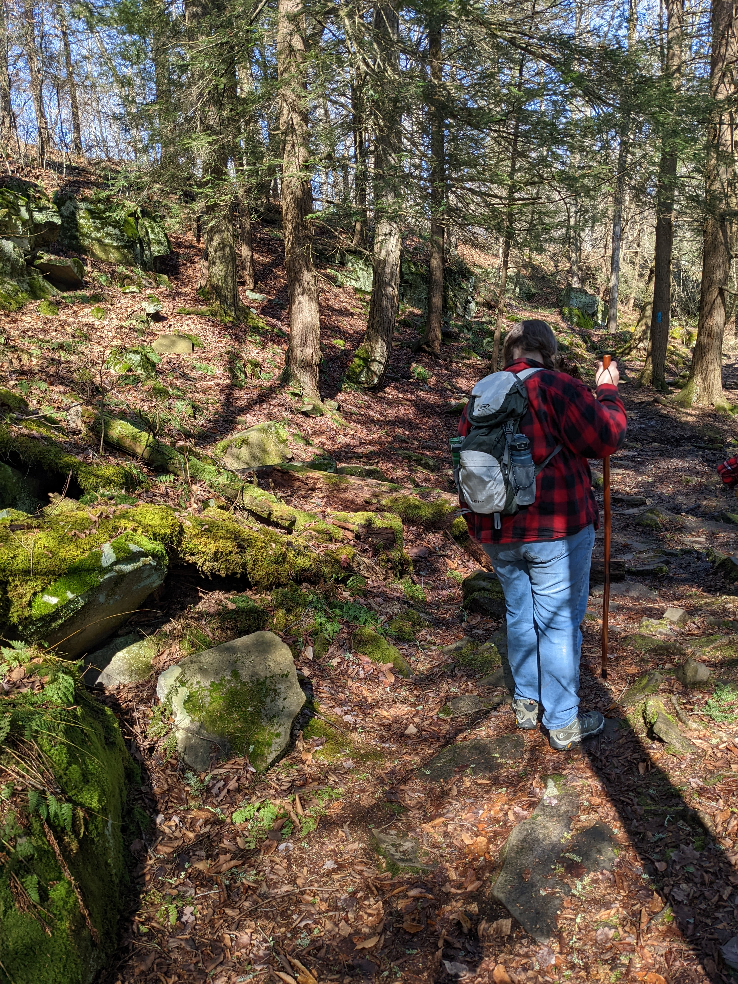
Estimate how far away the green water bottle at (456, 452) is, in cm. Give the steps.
Opposite edges: (456, 436), (456, 467)
Physical span ≈ 17.0 cm
Apparent span = 467 − 436 = 31 px
Focal length ≈ 620 px
Distance = focal length × physical span ÷ apparent span = 620 × 17.0 ÷ 31 = 340.0 cm
